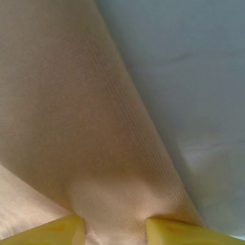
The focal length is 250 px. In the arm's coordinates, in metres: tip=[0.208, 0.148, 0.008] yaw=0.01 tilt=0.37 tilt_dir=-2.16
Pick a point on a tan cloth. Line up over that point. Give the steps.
Tan cloth: pixel (10, 77)
Spot straight below the gripper: (116, 226)
Offset right in the picture ≈ -0.030 m
Offset up in the picture ≈ 0.056 m
Picture right, in the arm's axes = (cos(yaw), sin(yaw)) = (cos(0.01), sin(0.01)) = (1.000, 0.010)
Picture up, in the arm's axes = (-sin(yaw), cos(yaw)) = (-0.010, 1.000)
Move = offset right * picture right + offset up * picture up = -0.030 * (1.000, 0.010) + 0.056 * (-0.010, 1.000) = (-0.031, 0.056) m
Goal = tip + move = (0.208, 0.148) + (-0.031, 0.056) = (0.177, 0.204) m
Distance to move = sqrt((-0.031)^2 + 0.056^2) = 0.064 m
Lined up to begin with (within 0.02 m)? 0.064 >= 0.02, so no
